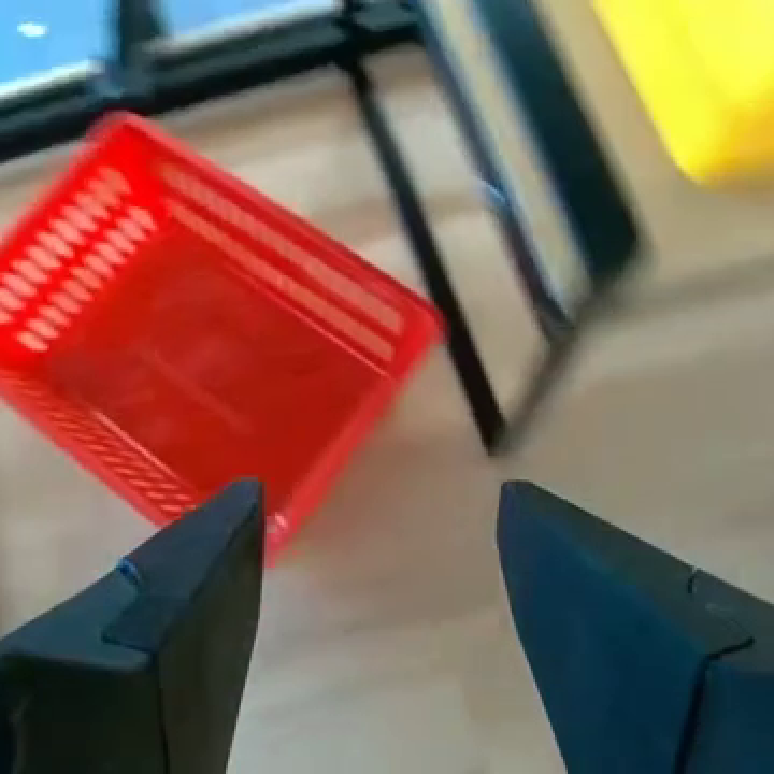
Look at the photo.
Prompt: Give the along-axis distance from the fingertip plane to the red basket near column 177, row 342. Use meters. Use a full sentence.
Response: For the fingertips to be even with the red basket near column 177, row 342, the arm must advance 0.194 m.

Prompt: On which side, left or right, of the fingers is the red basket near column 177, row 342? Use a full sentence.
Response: The side of the gripper that the red basket near column 177, row 342 is on is the left.

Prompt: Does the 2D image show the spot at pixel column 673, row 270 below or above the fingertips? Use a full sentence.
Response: In the 2D image, the spot at pixel column 673, row 270 is above the fingertips.

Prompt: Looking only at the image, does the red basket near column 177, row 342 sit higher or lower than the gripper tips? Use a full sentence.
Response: The red basket near column 177, row 342 is higher in the image.

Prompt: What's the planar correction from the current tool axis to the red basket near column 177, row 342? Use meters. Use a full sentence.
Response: To center the red basket near column 177, row 342 on the tool axis, the gripper moves 0.077 m to the left and 0.027 m down.

